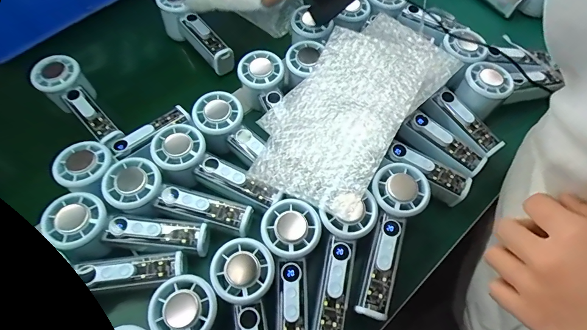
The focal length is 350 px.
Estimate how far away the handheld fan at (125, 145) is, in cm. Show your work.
Endpoints: (56, 181), (187, 171)
Real size ≈ 15.1 cm
Apparent size = √((187 − 56)² + (181 − 171)²) = 131 px
Depth = focal length × real size ÷ apparent size = 350 × 15.1 ÷ 131 = 40.3 cm
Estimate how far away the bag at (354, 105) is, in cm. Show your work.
Endpoints: (406, 26), (292, 195)
Real size ≈ 23.1 cm
Apparent size = √((406 − 292)² + (195 − 26)²) = 204 px
Depth = focal length × real size ÷ apparent size = 350 × 23.1 ÷ 204 = 39.6 cm
